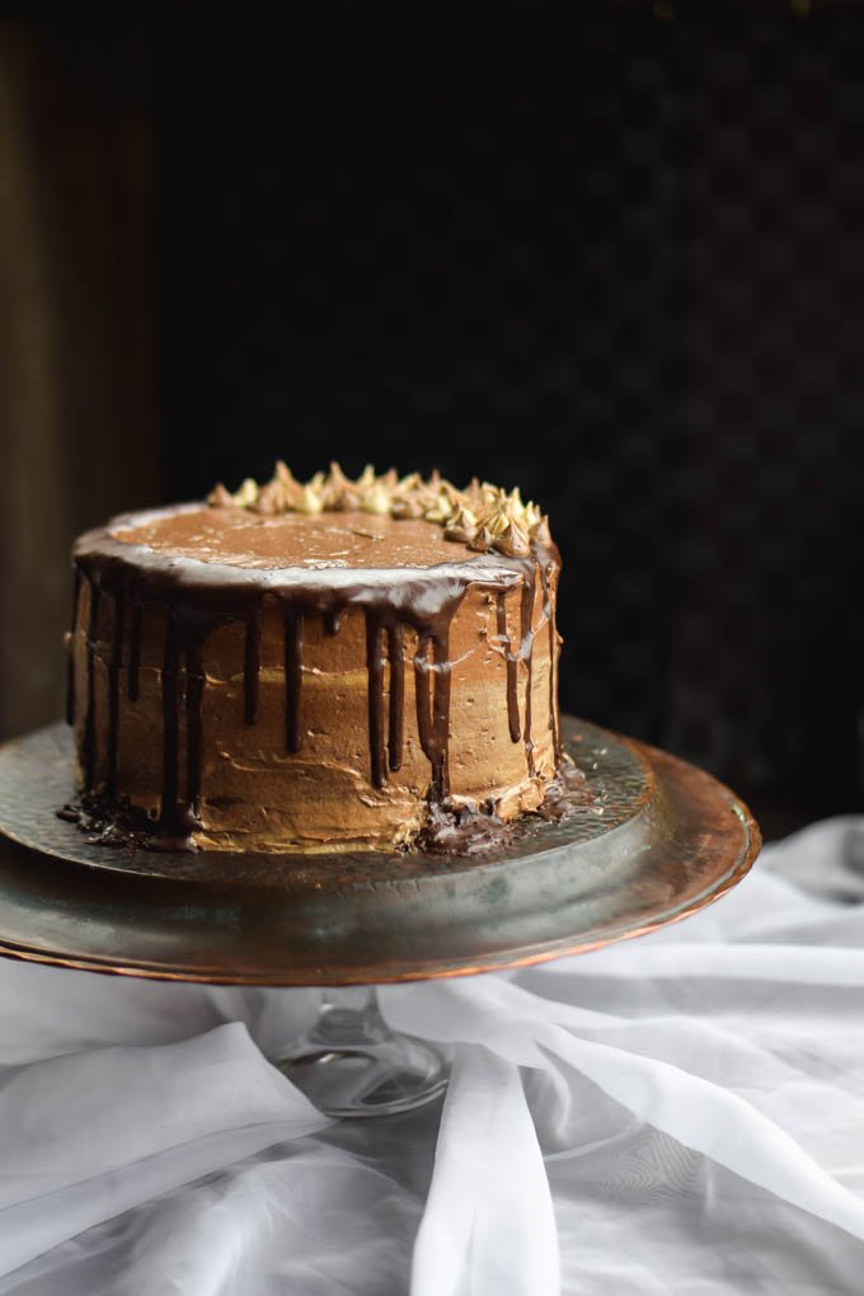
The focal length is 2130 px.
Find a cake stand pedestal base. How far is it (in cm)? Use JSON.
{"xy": [361, 1060], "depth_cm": 95.3}
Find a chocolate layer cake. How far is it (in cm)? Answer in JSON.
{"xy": [318, 662], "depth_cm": 85.2}
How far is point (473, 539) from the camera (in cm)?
93.5
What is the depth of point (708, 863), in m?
0.869
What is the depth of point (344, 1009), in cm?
99.4
